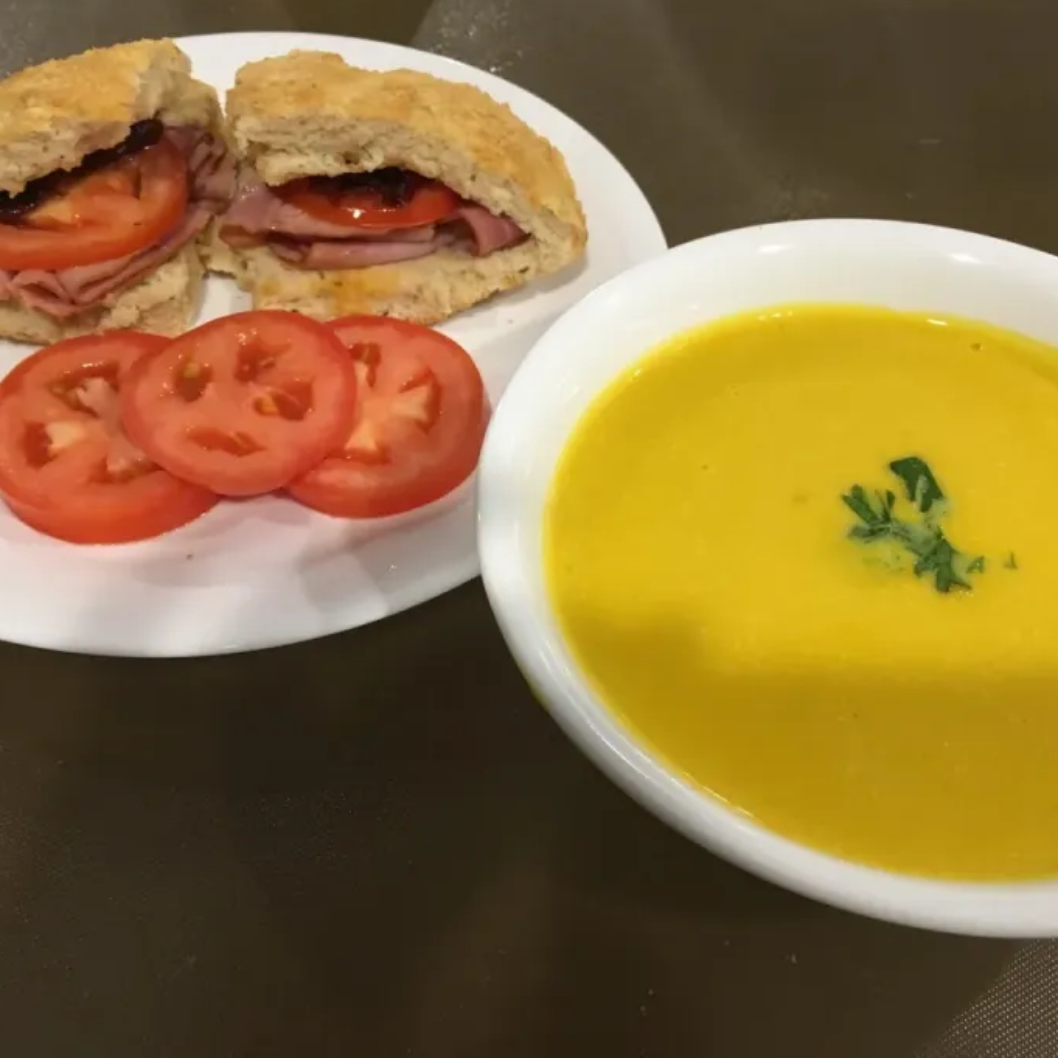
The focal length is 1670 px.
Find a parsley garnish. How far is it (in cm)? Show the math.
Location: (915, 529)
Opposite edges: (855, 483), (971, 586)
Apparent span = √((971 - 855)² + (586 - 483)²) = 155 px
Physical span ≈ 3.3 cm
Depth = focal length · physical span / apparent span = 1670 · 3.3 / 155 = 35.6 cm
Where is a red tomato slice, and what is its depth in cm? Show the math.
Location: (80, 446)
Opposite edges: (24, 362), (142, 536)
Apparent span = √((142 - 24)² + (536 - 362)²) = 210 px
Physical span ≈ 5.3 cm
Depth = focal length · physical span / apparent span = 1670 · 5.3 / 210 = 42.1 cm
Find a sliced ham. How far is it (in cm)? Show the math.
Location: (351, 243)
Opposite edges: (221, 224), (522, 240)
Apparent span = √((522 - 221)² + (240 - 224)²) = 301 px
Physical span ≈ 8.7 cm
Depth = focal length · physical span / apparent span = 1670 · 8.7 / 301 = 48.3 cm
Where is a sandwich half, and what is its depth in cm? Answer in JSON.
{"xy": [41, 202], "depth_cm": 47.3}
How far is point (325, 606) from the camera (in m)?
0.391
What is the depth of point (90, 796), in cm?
38.9
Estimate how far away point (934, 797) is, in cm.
32.4
